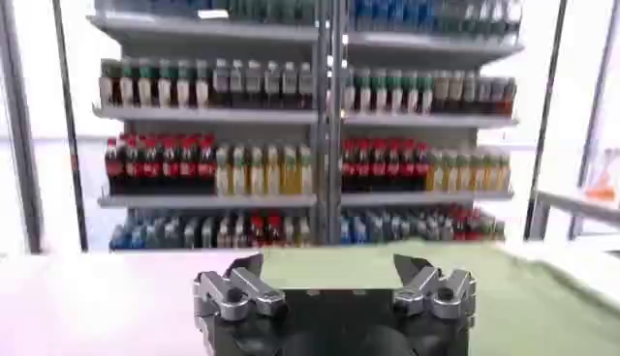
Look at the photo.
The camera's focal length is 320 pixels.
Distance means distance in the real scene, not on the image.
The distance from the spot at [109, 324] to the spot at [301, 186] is 1.03 m.
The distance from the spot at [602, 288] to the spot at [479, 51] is 1.28 m.
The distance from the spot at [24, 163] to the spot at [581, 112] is 3.57 m.
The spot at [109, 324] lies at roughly 0.43 m from the camera.
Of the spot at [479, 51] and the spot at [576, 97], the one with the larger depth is the spot at [576, 97].
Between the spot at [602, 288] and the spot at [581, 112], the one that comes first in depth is the spot at [602, 288].
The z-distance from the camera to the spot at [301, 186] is 1.42 m.
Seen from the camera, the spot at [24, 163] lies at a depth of 1.75 m.
